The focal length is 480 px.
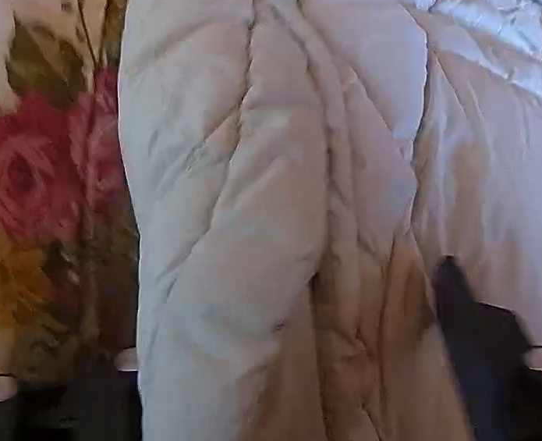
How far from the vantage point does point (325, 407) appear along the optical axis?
0.302 feet

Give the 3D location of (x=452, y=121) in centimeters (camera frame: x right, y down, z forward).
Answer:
(5.5, -3.0, 13.8)

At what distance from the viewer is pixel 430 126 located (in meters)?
0.13

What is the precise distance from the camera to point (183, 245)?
87 millimetres

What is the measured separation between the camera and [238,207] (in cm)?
8.7

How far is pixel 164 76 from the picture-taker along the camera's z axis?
0.10 m

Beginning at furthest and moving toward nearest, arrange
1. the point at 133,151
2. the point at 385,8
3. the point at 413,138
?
1. the point at 385,8
2. the point at 413,138
3. the point at 133,151

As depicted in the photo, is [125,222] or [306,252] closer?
[306,252]

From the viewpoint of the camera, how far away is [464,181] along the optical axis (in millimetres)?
131

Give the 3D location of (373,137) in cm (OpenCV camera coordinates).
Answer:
(2.5, -2.1, 11.8)

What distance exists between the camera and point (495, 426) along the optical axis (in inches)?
2.78

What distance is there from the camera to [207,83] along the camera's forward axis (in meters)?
0.10

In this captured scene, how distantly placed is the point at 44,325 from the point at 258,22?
0.09 m

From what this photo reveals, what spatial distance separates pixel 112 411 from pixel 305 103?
0.07 metres

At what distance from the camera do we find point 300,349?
87mm

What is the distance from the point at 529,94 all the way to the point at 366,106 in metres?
0.11

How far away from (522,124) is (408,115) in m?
0.06

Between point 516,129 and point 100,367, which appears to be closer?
point 100,367

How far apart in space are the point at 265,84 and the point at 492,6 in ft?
0.73

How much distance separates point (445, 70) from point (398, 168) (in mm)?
56

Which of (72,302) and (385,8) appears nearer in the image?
(72,302)

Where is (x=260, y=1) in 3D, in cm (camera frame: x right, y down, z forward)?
(-0.4, -5.7, 11.8)

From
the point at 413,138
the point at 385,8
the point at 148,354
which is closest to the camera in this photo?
the point at 148,354
